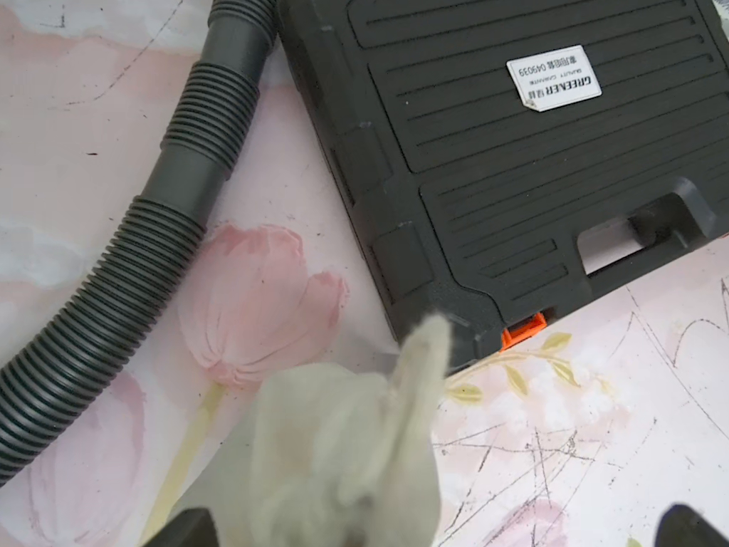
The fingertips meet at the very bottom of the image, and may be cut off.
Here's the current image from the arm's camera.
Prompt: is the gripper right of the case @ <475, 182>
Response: No

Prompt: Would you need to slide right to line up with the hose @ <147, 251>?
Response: No

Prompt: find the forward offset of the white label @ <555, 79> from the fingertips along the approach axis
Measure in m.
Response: 0.312 m

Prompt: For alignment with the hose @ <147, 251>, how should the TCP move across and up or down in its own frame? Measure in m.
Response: Left: 0.174 m, down: 0.037 m

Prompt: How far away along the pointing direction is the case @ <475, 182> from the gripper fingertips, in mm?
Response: 243 mm

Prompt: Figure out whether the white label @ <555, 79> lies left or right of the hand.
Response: Right

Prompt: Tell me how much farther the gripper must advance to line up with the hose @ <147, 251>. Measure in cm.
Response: 19.9 cm

